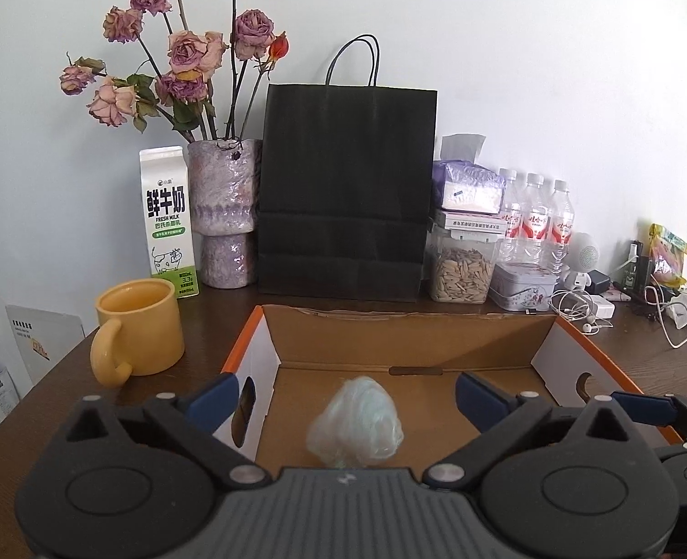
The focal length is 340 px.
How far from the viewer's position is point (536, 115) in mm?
523

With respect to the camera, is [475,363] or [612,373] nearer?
[612,373]

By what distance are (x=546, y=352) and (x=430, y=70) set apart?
1.618 ft

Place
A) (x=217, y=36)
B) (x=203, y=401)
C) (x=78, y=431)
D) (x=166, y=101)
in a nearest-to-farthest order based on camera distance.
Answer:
(x=78, y=431) → (x=203, y=401) → (x=217, y=36) → (x=166, y=101)

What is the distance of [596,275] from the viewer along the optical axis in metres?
0.596

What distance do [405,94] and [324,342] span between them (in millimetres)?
359

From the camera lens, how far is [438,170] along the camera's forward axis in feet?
1.512

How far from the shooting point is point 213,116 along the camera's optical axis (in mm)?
419

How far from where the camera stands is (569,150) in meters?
0.540

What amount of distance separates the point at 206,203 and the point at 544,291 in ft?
1.843

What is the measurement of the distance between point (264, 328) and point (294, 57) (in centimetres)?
47.8

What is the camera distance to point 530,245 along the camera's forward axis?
1.844 ft

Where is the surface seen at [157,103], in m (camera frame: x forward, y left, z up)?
(0.442, 0.303, 0.290)

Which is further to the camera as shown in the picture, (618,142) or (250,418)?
(618,142)

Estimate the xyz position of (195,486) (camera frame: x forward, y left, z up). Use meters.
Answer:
(0.050, 0.028, -0.038)

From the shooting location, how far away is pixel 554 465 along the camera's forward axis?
0.171ft

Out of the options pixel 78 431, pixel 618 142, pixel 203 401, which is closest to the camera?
pixel 78 431

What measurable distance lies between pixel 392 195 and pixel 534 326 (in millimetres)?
267

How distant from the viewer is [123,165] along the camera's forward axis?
1.871 feet

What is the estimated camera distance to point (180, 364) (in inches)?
13.17

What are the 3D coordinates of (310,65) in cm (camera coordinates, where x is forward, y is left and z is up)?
(51.1, 5.8, 37.5)

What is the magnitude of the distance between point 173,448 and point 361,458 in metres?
0.163

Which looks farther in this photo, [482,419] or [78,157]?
[78,157]
